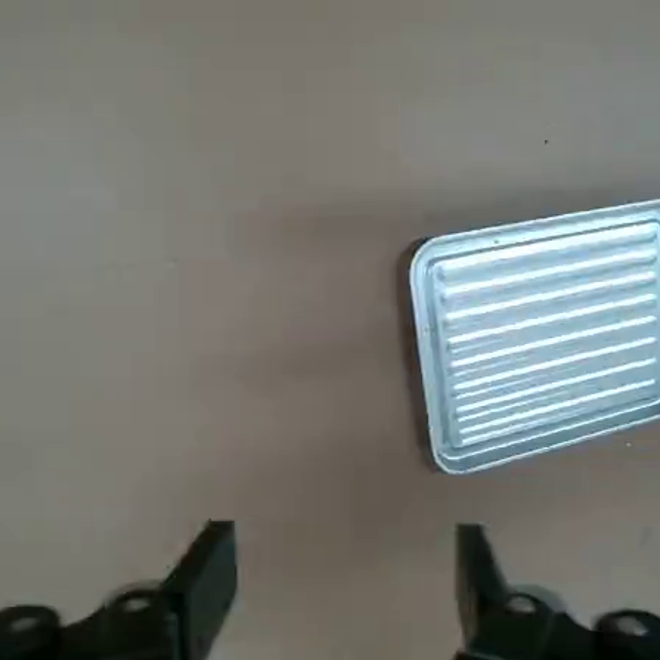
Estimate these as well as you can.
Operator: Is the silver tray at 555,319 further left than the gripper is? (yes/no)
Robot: No
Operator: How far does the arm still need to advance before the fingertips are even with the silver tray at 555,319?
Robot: 34.0 centimeters
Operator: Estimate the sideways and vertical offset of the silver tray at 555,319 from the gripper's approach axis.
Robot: Right 15.2 centimeters, up 4.3 centimeters
